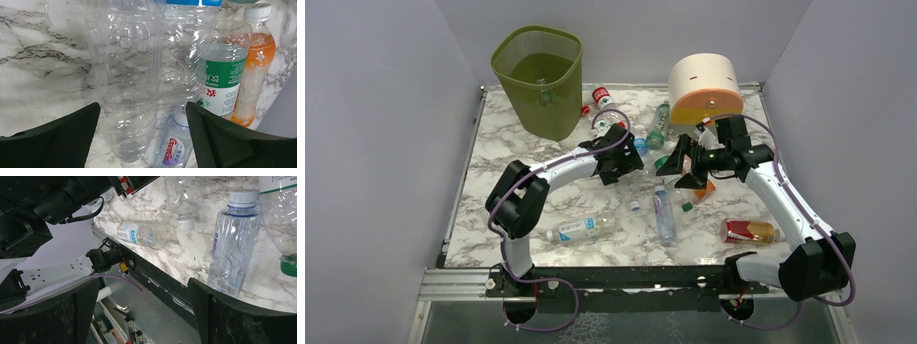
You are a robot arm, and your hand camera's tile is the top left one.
Input: How far laterally do the gripper fingers have to travel to be aligned with the green-labelled bottle at (x=224, y=82)? [m]
Output: Around 0.101 m to the right.
Input: The orange-filled bottle at (x=255, y=70) — left of the gripper or not? Answer yes or no.
Output: No
Input: Where does the purple-labelled bottle at (x=175, y=149) sit laterally compared with the fingertips? [m]
Output: For the purple-labelled bottle at (x=175, y=149): 0.046 m to the right.
